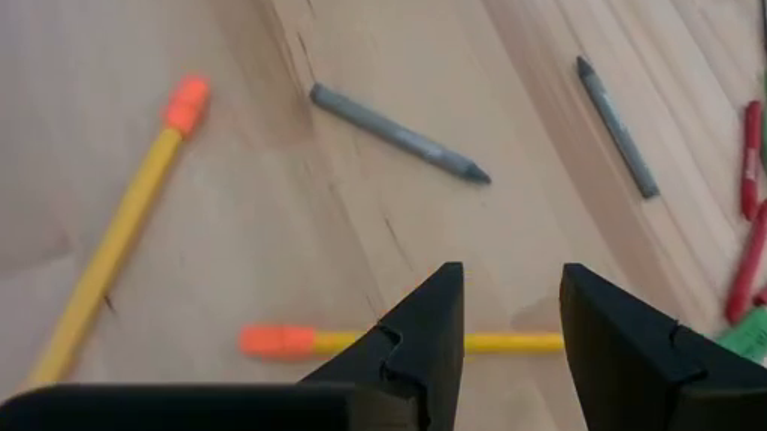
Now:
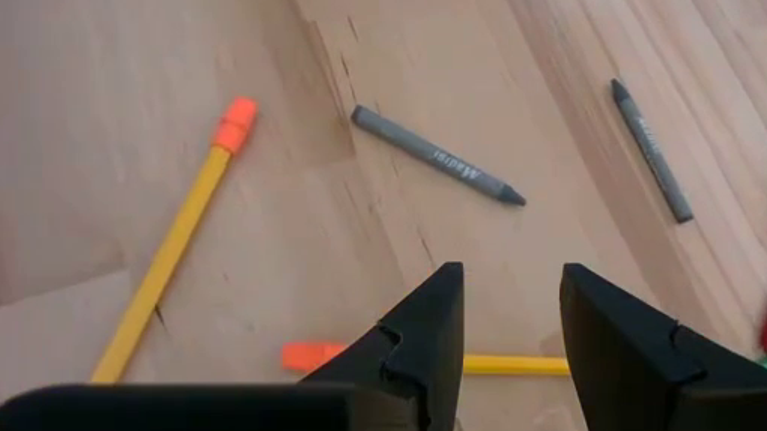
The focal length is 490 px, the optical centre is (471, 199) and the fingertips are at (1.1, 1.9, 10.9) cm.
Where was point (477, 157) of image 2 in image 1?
[441, 136]
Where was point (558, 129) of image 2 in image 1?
[524, 108]
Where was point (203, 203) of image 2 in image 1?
[153, 185]
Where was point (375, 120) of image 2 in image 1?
[334, 100]
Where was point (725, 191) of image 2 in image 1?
[692, 168]
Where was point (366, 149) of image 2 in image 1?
[326, 129]
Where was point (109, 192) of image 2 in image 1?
[51, 176]
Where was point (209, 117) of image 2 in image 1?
[158, 97]
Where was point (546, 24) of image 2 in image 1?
[514, 7]
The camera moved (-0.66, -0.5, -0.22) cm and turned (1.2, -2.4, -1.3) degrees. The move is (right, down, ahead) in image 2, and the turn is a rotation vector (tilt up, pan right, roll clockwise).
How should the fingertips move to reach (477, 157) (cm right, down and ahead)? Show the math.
In image 1: (441, 136)
Lens distortion: small
Corrected for the turn = (441, 136) rotated by (-1.2, 2.4, 1.3) degrees = (463, 146)
Shift in x = 463 − 477 = -14 px
Pixels from centre = 463 − 471 = -8 px
Depth = (focal length × move right − pixels from centre × move ahead) ÷ shift = (490 × (-0.66) − (-8) × (-0.22)) ÷ (-14) = (-323.4 − 1.76) ÷ (-14) = -325.16 ÷ (-14) = 23.2 cm
Right of the camera = (x − centre x) × depth ÷ focal length = (477 − 471) × 23.2 ÷ 490 = 0.3 cm
Down from the camera = (y − centre y) × depth ÷ focal length = (157 − 199) × 23.2 ÷ 490 = -2.0 cm
Offset = (right, down, depth) − fingertips = (0.3, -2.0, 23.2) − (1.1, 1.9, 10.9) = (-0.8, -3.9, 12.3) cm
Would closing now pinch that exact spot? no
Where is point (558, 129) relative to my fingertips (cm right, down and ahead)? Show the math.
In image 1: (524, 108)
Lens distortion: small, but the shift is too small to rely on once the turn is undone
Depth by eye ≈ 25.6 cm
Right of the camera = (x − centre x) × depth ÷ focal length = (558 − 471) × 25.6 ÷ 490 = 4.5 cm
Down from the camera = (y − centre y) × depth ÷ focal length = (129 − 199) × 25.6 ÷ 490 = -3.7 cm
Offset = (right, down, depth) − fingertips = (4.5, -3.7, 25.6) − (1.1, 1.9, 10.9) = (3.4, -5.6, 14.7) cm
Would closing now pinch that exact spot? no
